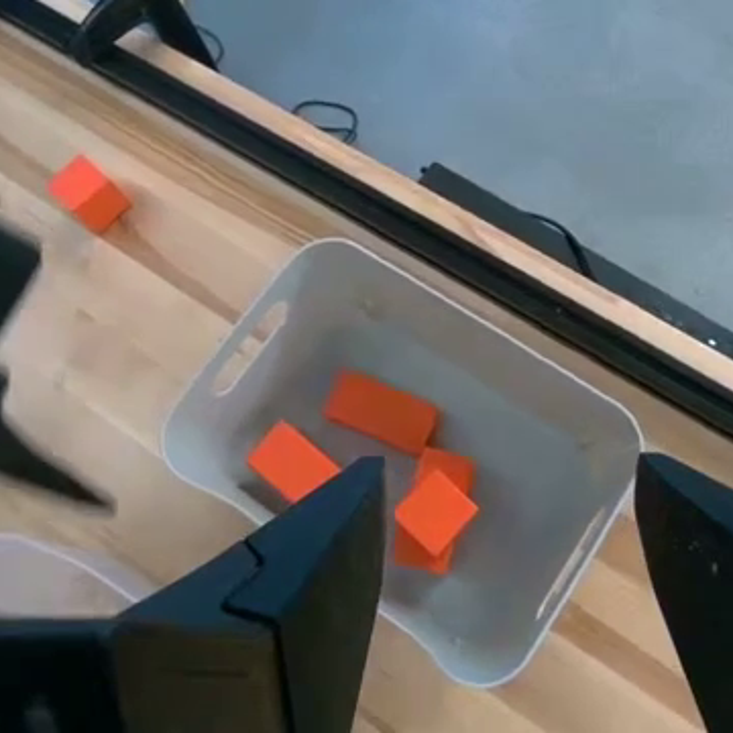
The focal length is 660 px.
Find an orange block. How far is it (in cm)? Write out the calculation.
Pixel: (88, 194)
Endpoints: (71, 213), (107, 177)
Apparent size = √((107 - 71)² + (213 - 177)²) = 51 px
Actual size ≈ 3.1 cm
Distance = focal length · actual size / apparent size = 660 · 3.1 / 51 = 40.1 cm
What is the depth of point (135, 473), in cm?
37.8
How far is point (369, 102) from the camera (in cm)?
150.9
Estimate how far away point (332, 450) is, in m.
0.377
